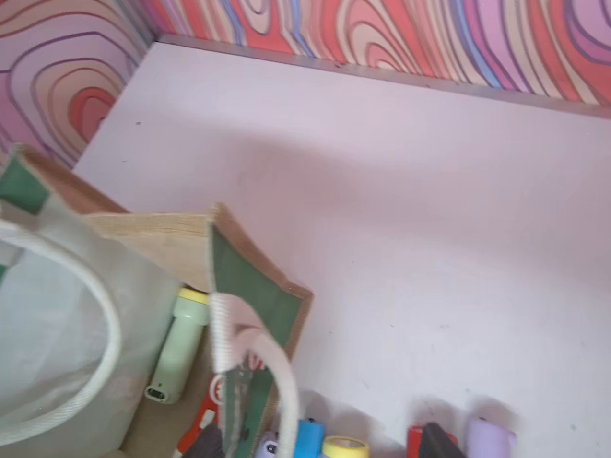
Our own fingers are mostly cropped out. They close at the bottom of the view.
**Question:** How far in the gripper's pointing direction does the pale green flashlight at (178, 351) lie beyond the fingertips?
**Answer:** 22.9 cm.

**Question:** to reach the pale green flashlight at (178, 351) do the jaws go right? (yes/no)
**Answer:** No

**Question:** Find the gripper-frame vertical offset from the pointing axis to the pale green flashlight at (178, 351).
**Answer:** 17.0 cm down.

